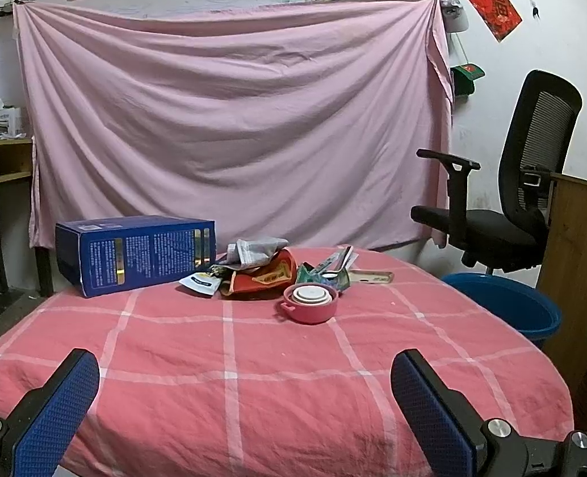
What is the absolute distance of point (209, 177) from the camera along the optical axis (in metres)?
1.279

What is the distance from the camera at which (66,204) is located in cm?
112.9

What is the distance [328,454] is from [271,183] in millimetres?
1195

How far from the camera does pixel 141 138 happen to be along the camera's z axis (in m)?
1.176

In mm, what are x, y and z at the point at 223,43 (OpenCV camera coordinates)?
(-239, -740, 1150)

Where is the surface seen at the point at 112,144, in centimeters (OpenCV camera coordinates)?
(-66.5, -36.3, 114.5)

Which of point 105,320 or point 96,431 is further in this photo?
point 105,320

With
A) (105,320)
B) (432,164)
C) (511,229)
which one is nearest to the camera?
(105,320)

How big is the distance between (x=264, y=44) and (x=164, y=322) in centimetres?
119.7

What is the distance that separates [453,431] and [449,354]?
243 millimetres

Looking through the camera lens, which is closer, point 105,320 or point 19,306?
point 105,320

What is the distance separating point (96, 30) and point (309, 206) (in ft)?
3.671

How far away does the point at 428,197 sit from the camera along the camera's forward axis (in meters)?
1.479

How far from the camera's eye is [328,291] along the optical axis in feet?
1.227

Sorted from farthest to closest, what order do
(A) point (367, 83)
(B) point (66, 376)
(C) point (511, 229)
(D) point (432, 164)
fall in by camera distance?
(D) point (432, 164) > (A) point (367, 83) > (C) point (511, 229) > (B) point (66, 376)

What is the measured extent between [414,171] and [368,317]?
124.3 centimetres

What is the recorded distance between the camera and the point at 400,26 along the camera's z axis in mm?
1263

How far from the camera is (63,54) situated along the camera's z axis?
3.310ft

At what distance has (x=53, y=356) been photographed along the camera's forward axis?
0.222 meters

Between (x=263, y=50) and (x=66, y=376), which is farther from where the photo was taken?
(x=263, y=50)

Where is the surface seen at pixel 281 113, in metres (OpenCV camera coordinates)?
(-0.036, -0.470, 1.260)

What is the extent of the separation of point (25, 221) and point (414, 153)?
1737 mm

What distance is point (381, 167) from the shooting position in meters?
1.409
